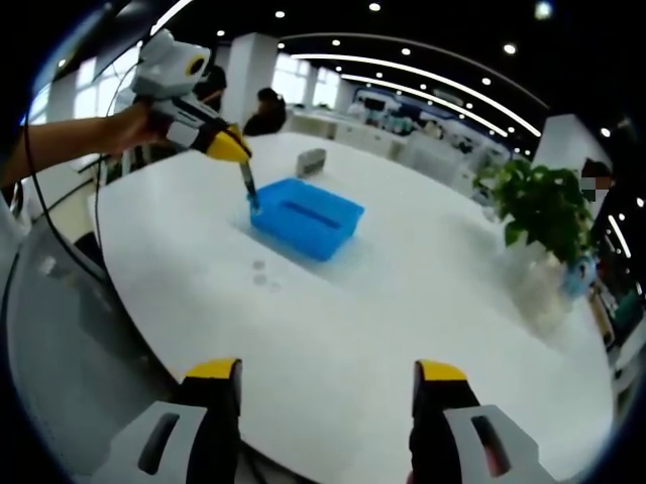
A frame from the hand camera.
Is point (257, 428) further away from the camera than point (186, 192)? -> No.
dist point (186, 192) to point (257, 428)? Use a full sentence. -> The direct distance between point (186, 192) and point (257, 428) works out to 48.5 centimetres.
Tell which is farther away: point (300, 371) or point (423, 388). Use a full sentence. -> Of the pair point (300, 371) and point (423, 388), the one farther out is point (300, 371).
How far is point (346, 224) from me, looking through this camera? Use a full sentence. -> Point (346, 224) sits 30.3 centimetres from the camera.
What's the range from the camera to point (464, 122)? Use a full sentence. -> In camera coordinates, point (464, 122) has a depth of 358.6 centimetres.
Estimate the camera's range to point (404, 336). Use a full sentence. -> Along the camera's viewing axis, point (404, 336) is 24.0 centimetres out.
